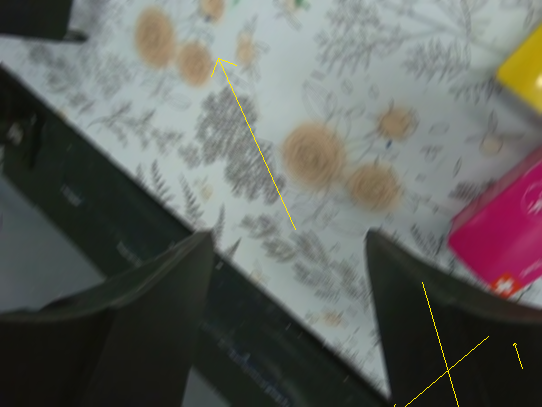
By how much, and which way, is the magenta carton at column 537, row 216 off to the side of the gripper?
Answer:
10 centimeters right
